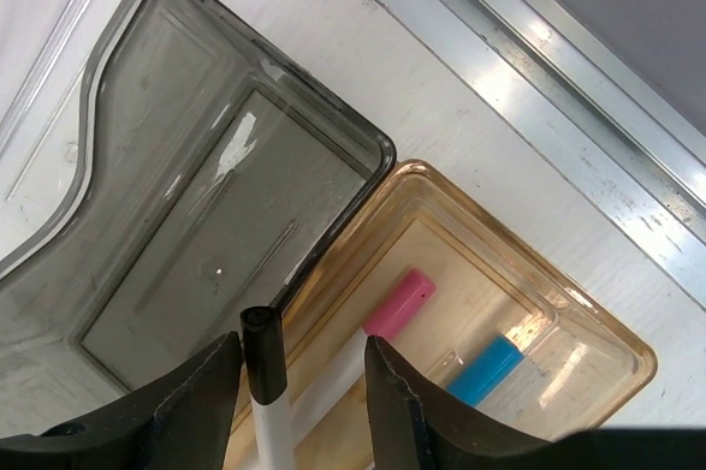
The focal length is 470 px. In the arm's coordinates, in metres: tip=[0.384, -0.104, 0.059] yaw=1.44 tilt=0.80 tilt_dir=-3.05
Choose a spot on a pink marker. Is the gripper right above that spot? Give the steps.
Pink marker: at (415, 287)
Going straight down, the gripper lands at: (329, 324)
Offset right in the image ≈ 0.034 m
Offset up in the image ≈ 0.018 m
Image right, in the arm's axes = (cos(yaw), sin(yaw)) = (cos(1.44), sin(1.44)) = (0.130, 0.991)
Image up, in the arm's axes = (-sin(yaw), cos(yaw)) = (-0.991, 0.130)
Move = offset right · image right + offset up · image up = 0.034 · (0.130, 0.991) + 0.018 · (-0.991, 0.130) = (-0.013, 0.036) m
Goal = tip + move = (0.384, -0.104) + (-0.013, 0.036) = (0.371, -0.068) m
Distance to move = √((-0.013)² + 0.036²) = 0.038 m
Lined up (within 0.02 m)? 0.038 ≥ 0.02, so no
